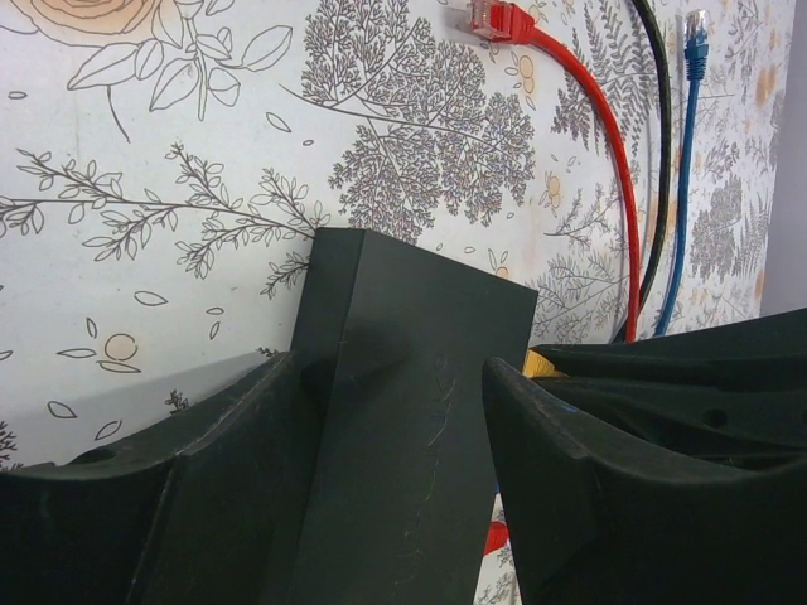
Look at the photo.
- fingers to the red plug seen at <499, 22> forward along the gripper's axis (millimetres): 124
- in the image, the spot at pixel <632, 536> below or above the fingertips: below
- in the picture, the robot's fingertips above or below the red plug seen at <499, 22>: below
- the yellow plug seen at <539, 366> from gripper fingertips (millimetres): 118
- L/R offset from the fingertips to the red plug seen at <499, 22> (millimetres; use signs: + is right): 42
